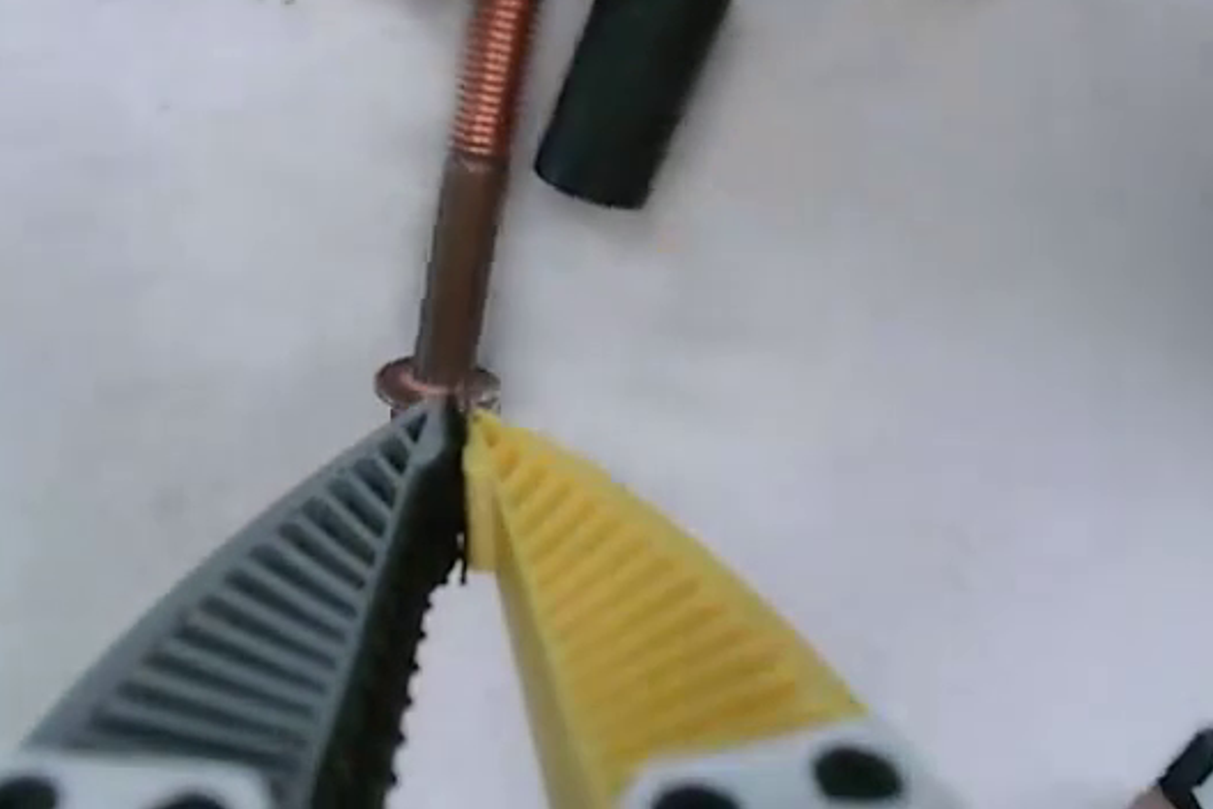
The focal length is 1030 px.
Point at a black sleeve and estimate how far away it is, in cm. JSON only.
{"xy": [637, 72], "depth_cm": 16.1}
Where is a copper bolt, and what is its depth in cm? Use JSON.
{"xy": [462, 180], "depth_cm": 17.3}
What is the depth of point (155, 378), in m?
0.200
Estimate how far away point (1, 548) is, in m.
0.219
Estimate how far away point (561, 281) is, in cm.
18.1
